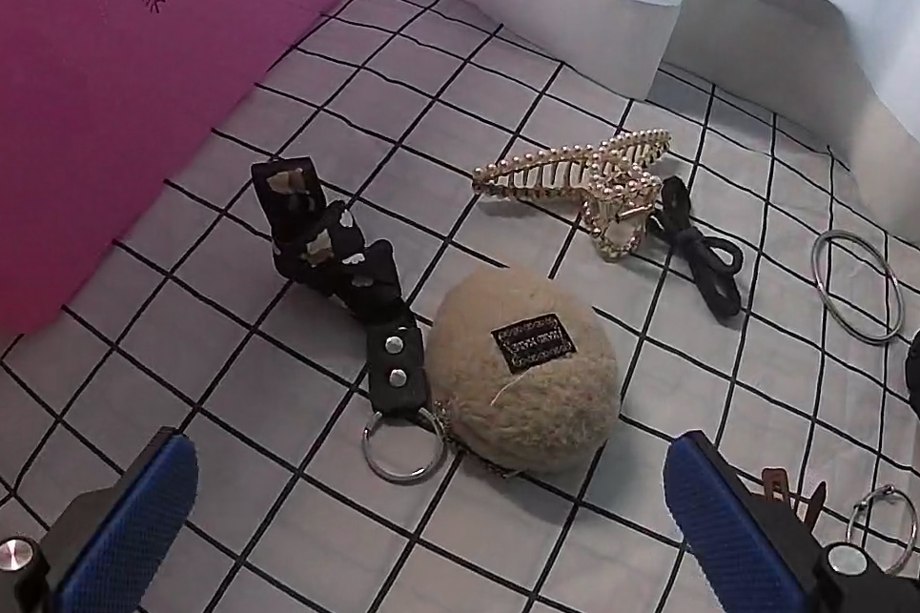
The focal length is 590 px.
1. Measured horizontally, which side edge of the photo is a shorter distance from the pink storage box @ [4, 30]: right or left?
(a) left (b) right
a
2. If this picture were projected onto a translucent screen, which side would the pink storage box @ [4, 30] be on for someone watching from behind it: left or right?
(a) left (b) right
b
